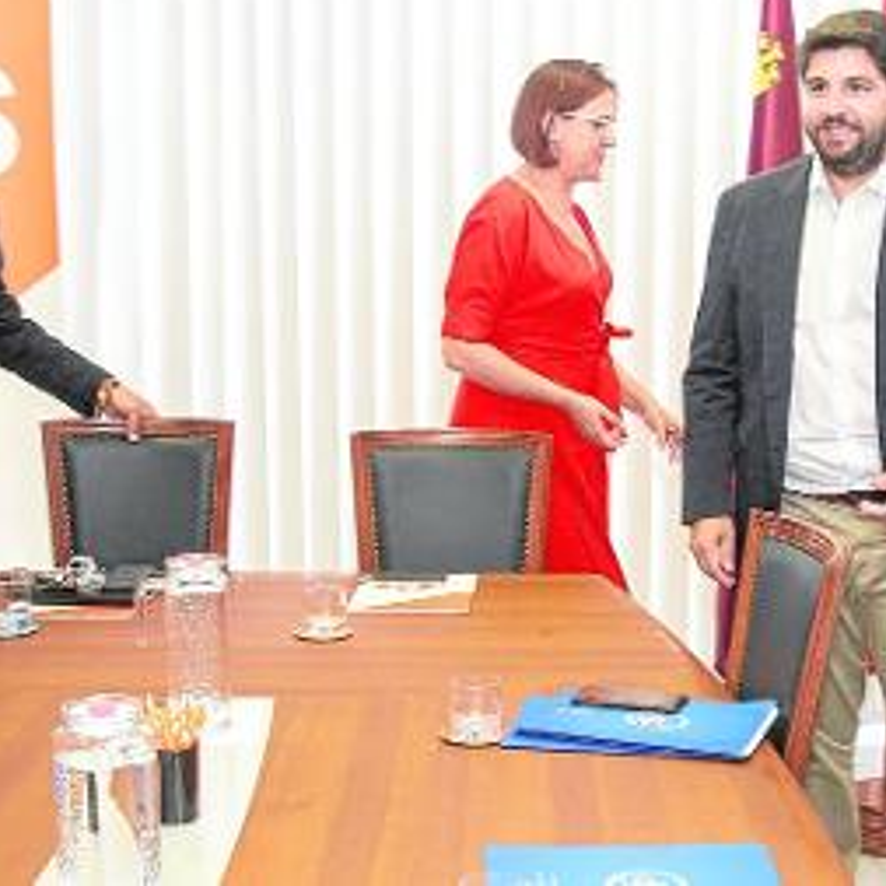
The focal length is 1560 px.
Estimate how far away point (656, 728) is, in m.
1.95
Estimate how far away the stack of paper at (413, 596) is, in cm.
276.6
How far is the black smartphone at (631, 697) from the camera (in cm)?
205.7
